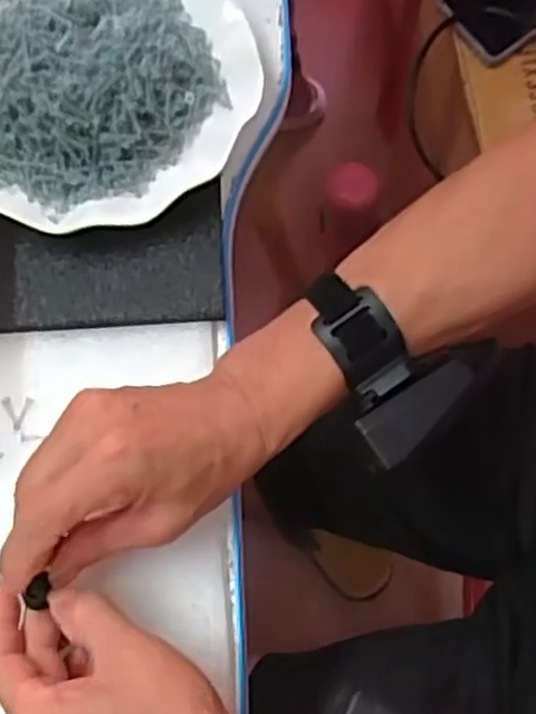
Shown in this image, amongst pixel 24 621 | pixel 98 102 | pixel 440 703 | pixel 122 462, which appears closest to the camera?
pixel 122 462

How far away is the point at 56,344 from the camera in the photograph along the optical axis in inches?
18.26

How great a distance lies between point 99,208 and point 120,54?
3.06 inches

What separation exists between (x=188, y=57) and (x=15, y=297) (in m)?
0.160

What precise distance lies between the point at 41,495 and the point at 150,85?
227mm

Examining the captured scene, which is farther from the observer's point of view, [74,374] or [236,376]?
[74,374]

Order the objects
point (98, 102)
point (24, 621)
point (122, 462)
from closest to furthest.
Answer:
point (122, 462), point (24, 621), point (98, 102)

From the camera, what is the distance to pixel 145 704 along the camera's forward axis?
0.338m

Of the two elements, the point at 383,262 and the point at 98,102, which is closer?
the point at 383,262

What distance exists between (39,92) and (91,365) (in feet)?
0.460

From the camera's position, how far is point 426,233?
400 mm

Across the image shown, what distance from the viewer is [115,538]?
0.380 metres

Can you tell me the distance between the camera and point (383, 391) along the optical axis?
414 millimetres

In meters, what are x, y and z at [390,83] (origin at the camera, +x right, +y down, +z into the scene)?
(0.176, -0.382, 1.198)

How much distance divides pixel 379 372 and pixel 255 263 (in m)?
0.630

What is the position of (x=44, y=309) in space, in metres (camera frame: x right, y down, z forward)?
(-0.121, -0.024, 0.464)

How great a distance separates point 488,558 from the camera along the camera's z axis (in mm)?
587

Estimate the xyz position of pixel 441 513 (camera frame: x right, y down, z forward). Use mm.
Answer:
(127, 114, 578)

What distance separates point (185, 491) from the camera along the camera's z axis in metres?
0.372

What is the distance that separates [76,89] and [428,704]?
16.74 inches

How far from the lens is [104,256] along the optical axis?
0.469m

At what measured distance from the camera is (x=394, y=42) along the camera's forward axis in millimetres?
1140
